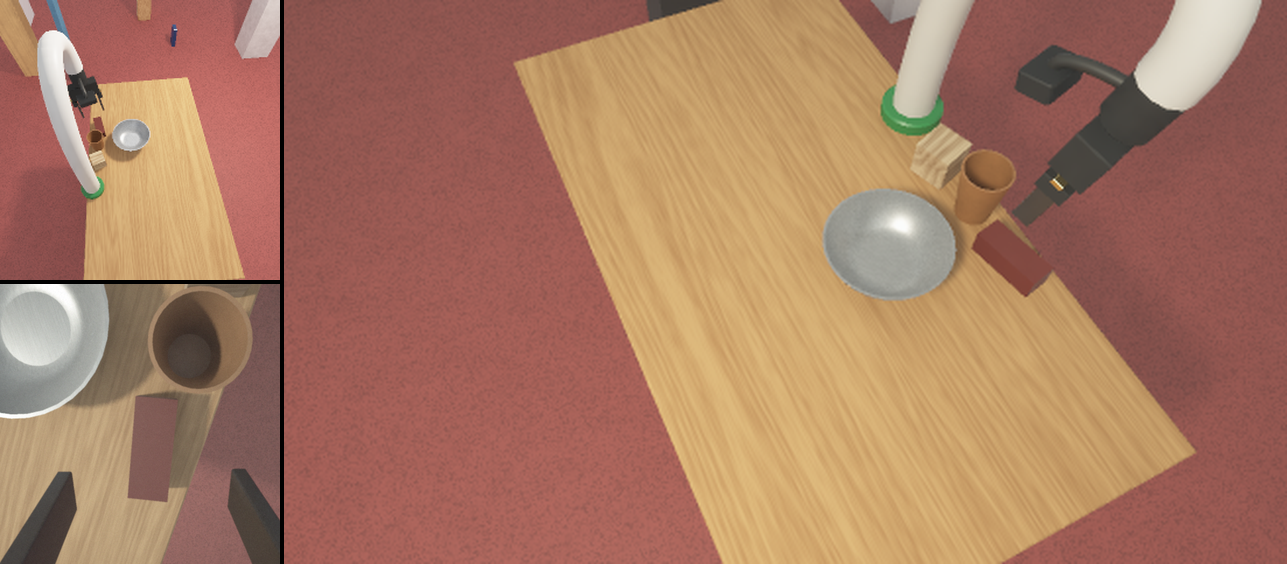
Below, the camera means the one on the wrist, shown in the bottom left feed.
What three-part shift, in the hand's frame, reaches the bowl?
11.4 cm to the left, 6.1 cm up, 15.2 cm forward
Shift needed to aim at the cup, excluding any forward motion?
4.7 cm to the right, 6.7 cm up
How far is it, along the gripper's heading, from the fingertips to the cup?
around 14.3 cm
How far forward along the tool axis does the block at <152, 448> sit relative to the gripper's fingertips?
around 9.5 cm
